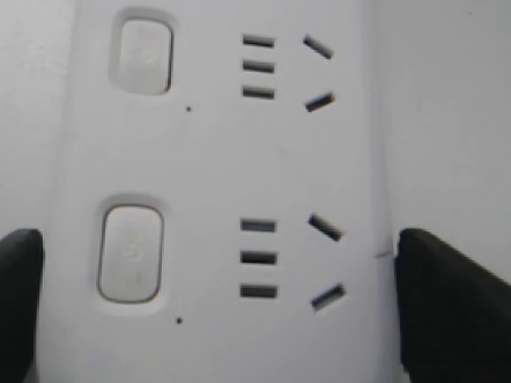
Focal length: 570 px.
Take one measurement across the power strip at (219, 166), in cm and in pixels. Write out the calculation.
Physical size ≈ 6.8 cm
Opposite edges: (60, 166), (382, 166)
Size in the image = 382 - 60 = 322 px
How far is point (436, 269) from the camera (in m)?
0.101
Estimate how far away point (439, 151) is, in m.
0.159
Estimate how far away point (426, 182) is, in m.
0.155
